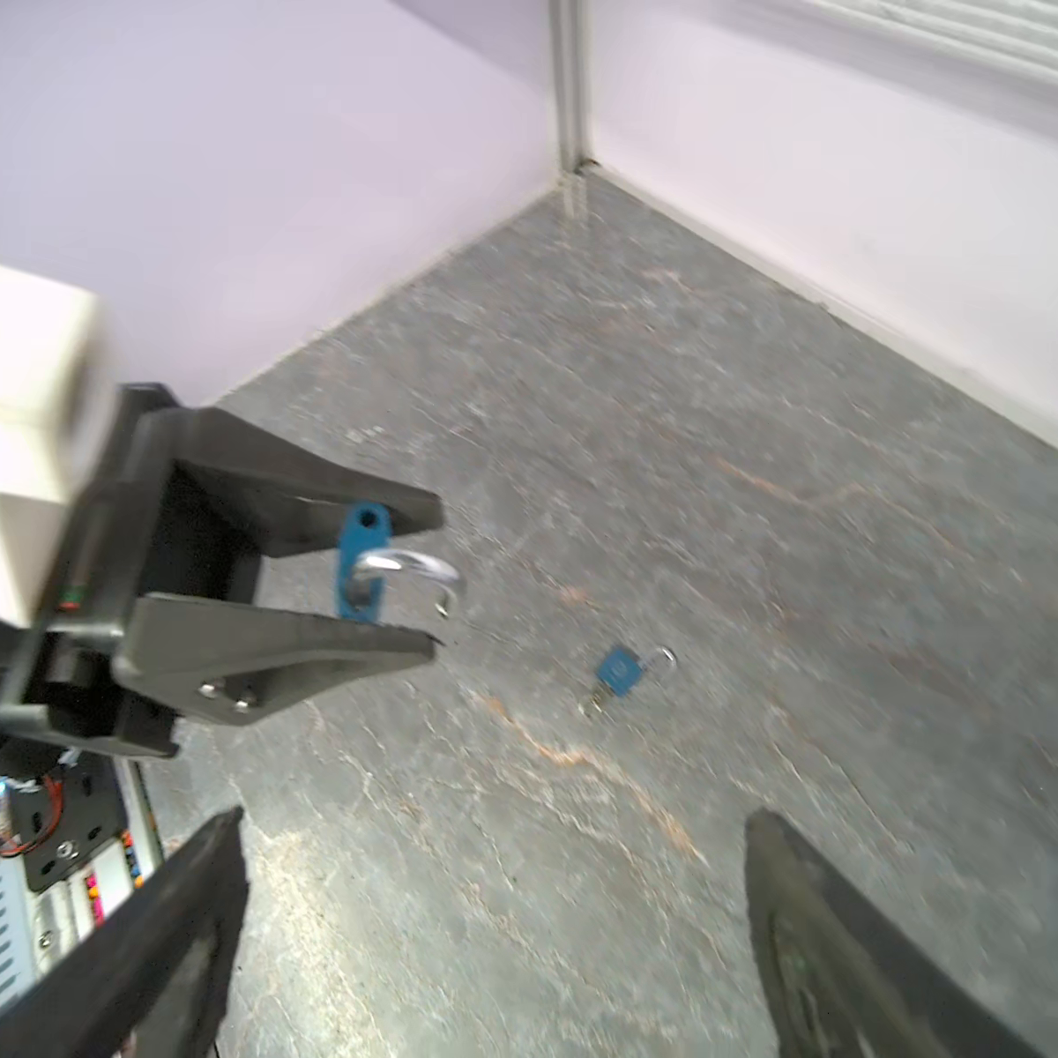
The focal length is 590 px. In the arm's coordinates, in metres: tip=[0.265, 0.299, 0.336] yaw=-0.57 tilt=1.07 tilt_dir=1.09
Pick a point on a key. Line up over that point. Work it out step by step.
Key: pixel (595, 704)
Spot straight below the gripper: (575, 911)
Error right in the picture ≈ 0.024 m
Error up in the picture ≈ 0.116 m
Picture right, in the arm's axes = (cos(yaw), sin(yaw)) = (cos(-0.57), sin(-0.57)) = (0.842, -0.540)
Picture up, in the arm's axes = (-sin(yaw), cos(yaw)) = (0.540, 0.842)
Move = error right * picture right + error up * picture up = 0.024 * (0.842, -0.540) + 0.116 * (0.540, 0.842) = (0.083, 0.085) m
New position = tip + move = (0.265, 0.299) + (0.083, 0.085) = (0.348, 0.384) m
Length of the move = sqrt(0.083^2 + 0.085^2) = 0.119 m
Lined up before the move (within 0.02 m)? 0.119 >= 0.02, so no
